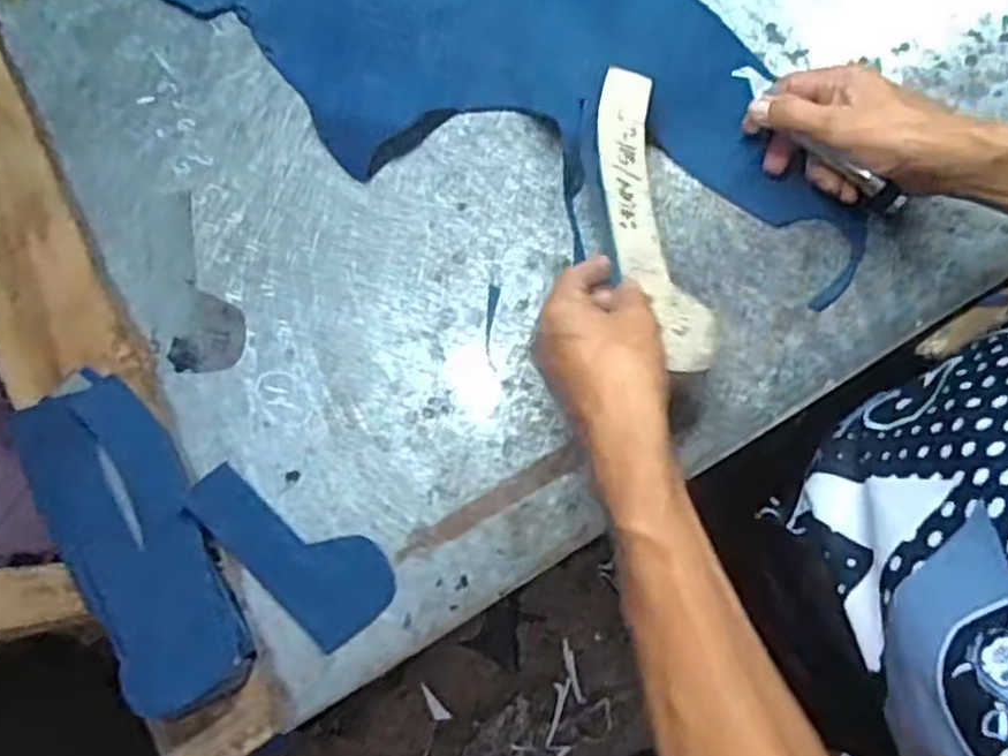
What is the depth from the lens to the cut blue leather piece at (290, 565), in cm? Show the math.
Edges: (217, 466), (373, 623)
Actual size parallel to the image plane ≈ 14.0 cm
Size in the image = √((373 − 217)² + (623 − 466)²) = 221 px
Focal length ≈ 780 px
Distance from the camera = focal length × actual size / size in the image = 780 × 14.0 / 221 = 49.4 cm
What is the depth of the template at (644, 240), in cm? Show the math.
Edges: (606, 73), (689, 374)
Actual size parallel to the image plane ≈ 20.0 cm
Size in the image = √((689 − 606)² + (374 − 73)²) = 312 px
Distance from the camera = focal length × actual size / size in the image = 780 × 20.0 / 312 = 50.0 cm
